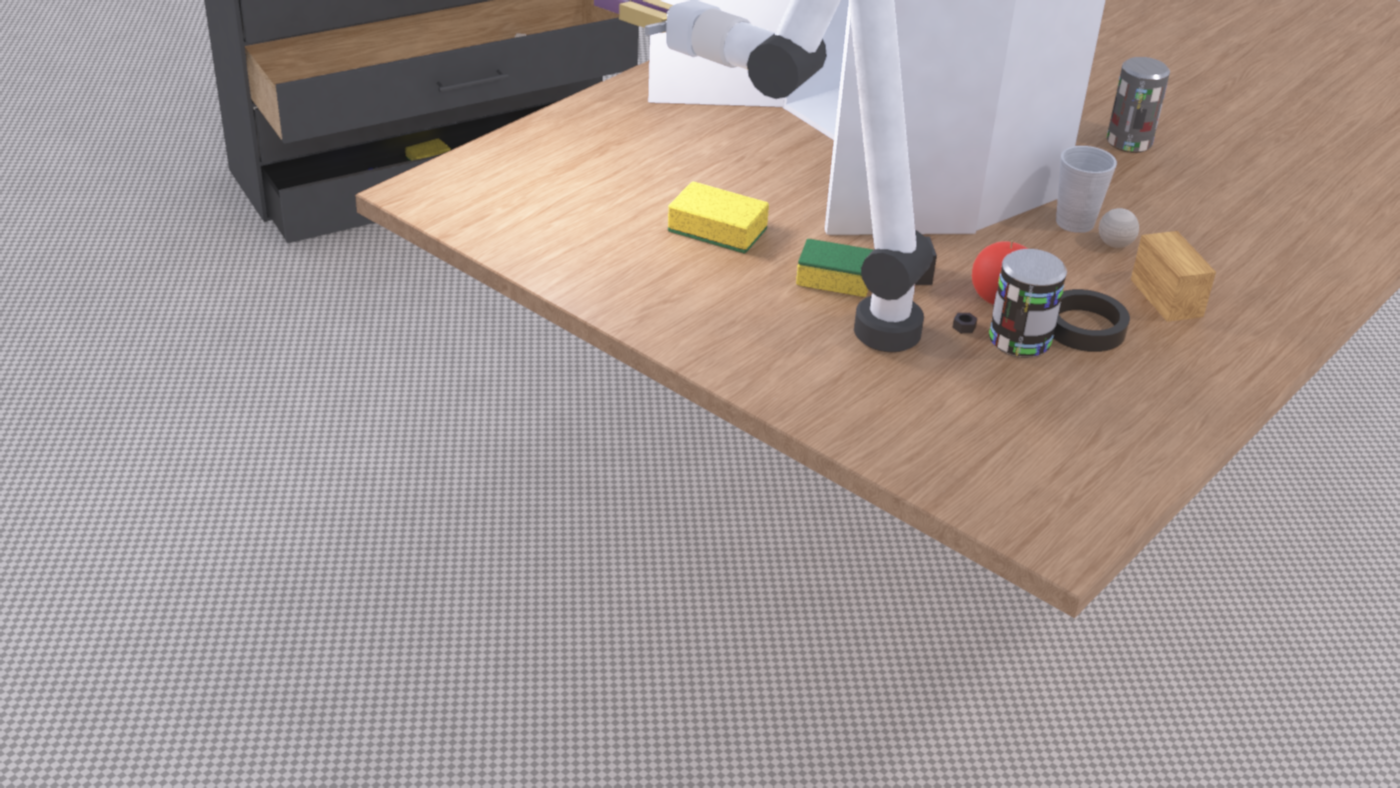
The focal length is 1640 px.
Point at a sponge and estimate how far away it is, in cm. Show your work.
Location: (718, 217)
Endpoints: (671, 204), (764, 230)
Size in pixels = √((764 − 671)² + (230 − 204)²) = 97 px
Actual size ≈ 12.4 cm
Distance from the camera = focal length × actual size / size in pixels = 1640 × 12.4 / 97 = 209.6 cm
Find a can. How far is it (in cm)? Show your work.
Location: (1027, 303)
Endpoints: (1016, 356), (1038, 250)
Size in pixels = √((1038 − 1016)² + (356 − 250)²) = 108 px
Actual size ≈ 12.7 cm
Distance from the camera = focal length × actual size / size in pixels = 1640 × 12.7 / 108 = 192.9 cm
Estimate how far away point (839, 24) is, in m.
2.377
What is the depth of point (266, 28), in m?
3.567
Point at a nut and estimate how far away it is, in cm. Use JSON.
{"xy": [964, 322], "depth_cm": 195.8}
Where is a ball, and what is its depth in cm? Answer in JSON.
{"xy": [1118, 228], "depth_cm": 210.1}
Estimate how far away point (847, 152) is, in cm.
205.1
